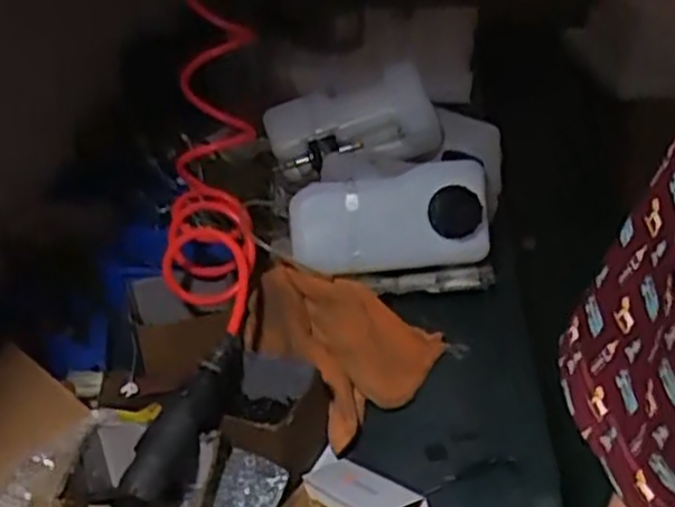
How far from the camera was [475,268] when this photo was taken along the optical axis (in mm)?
1089

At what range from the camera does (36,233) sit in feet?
4.19

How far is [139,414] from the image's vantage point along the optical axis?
93.2cm

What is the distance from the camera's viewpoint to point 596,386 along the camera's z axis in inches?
15.20

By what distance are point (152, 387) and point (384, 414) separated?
0.947 ft

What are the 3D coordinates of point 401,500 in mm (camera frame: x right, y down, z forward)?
(56, 219, 724)

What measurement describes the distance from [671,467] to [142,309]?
0.80 metres

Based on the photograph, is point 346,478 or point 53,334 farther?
point 53,334

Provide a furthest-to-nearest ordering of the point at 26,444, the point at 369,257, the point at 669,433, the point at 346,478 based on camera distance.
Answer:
the point at 369,257 > the point at 26,444 > the point at 346,478 > the point at 669,433

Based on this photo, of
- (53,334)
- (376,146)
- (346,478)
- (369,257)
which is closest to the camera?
(346,478)

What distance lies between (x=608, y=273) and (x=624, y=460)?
0.09 metres

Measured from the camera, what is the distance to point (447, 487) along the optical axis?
858 mm

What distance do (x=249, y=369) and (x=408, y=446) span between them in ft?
0.65

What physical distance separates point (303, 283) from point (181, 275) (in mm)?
167

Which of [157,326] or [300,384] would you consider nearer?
[300,384]

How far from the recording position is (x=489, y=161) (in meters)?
1.36

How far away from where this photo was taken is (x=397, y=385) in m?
0.98

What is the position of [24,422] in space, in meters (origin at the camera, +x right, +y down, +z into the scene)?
(-0.329, 0.178, 0.870)

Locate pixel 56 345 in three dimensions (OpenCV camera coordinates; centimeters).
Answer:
(-34.1, 11.1, 100.3)

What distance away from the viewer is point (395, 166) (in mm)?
1275

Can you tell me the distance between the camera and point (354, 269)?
110.4 cm

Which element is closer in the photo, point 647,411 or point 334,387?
point 647,411

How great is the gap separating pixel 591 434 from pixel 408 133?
931mm
